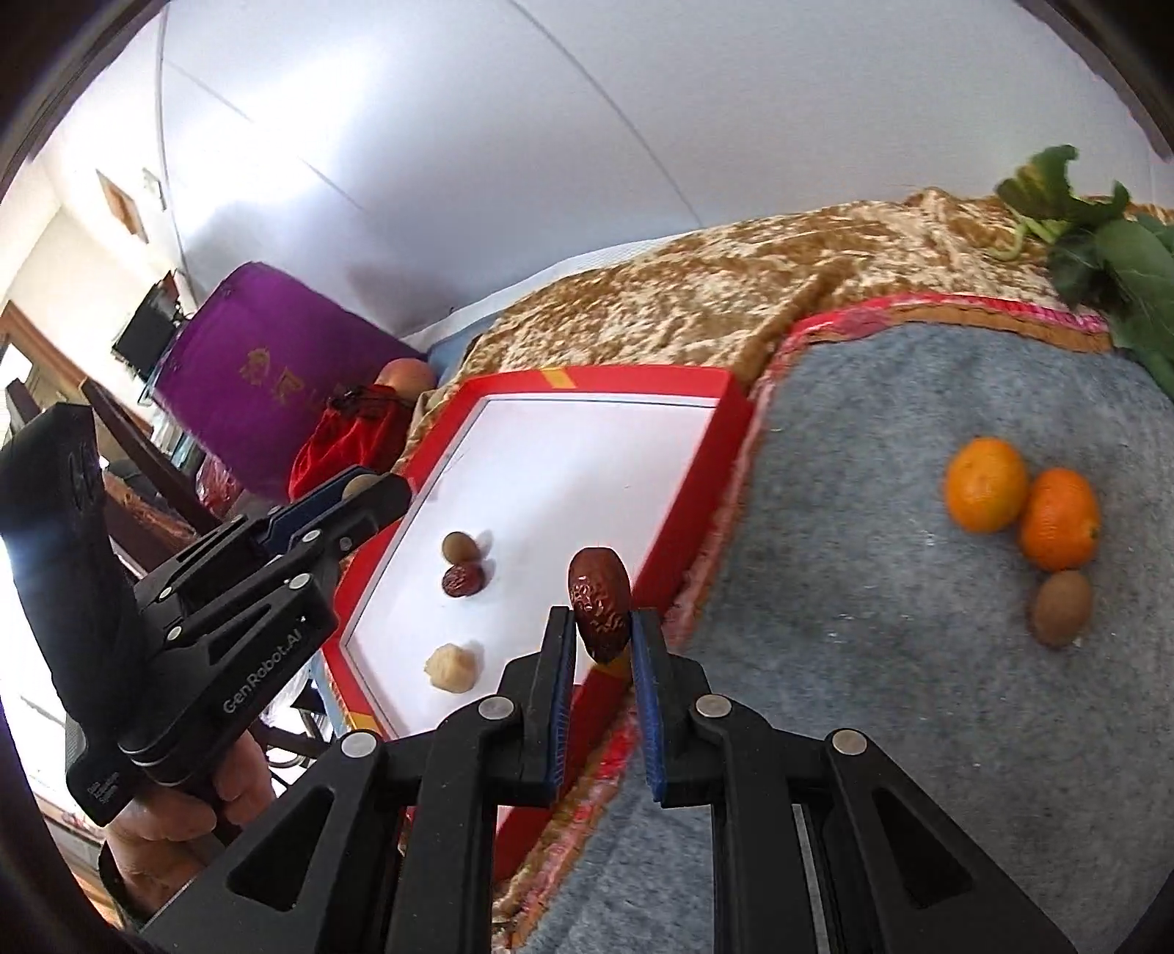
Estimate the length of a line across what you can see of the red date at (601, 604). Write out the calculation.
Real span ≈ 3.4 cm
Opposite edges: (592, 548), (611, 666)
Span in pixels = √((611 - 592)² + (666 - 548)²) = 120 px
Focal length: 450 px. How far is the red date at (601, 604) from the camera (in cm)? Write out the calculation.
Distance from the camera = focal length × real span / span in pixels = 450 × 3.4 / 120 = 12.8 cm
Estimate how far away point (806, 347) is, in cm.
19.8
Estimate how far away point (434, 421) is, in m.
0.377
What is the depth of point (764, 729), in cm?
7.0
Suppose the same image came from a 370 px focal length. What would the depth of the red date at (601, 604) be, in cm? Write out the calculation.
Distance from the camera = focal length × real span / span in pixels = 370 × 3.4 / 120 = 10.5 cm
